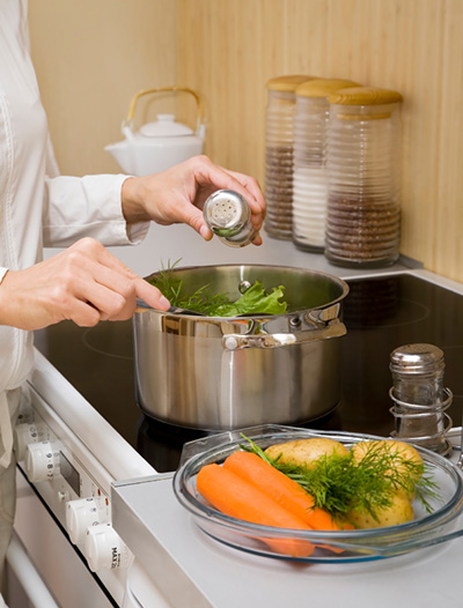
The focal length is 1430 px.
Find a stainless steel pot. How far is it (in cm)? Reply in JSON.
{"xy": [242, 353], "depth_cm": 149.6}
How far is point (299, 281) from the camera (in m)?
1.68
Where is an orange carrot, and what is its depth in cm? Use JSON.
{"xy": [281, 489], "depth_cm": 128.8}
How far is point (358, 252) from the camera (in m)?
2.17
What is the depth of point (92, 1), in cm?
283.0
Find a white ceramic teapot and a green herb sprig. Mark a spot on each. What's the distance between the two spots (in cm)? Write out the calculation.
White ceramic teapot: pixel (157, 139), depth ~ 274.2 cm
Green herb sprig: pixel (357, 479), depth ~ 127.9 cm
Offset in the image plane ~ 53.5 cm
Depth offset = 274.2 - 127.9 = 146.3 cm
Distance = sqrt(offset in the image plane**2 + depth offset**2) = sqrt(53.5**2 + 146.3**2) = 155.8 cm
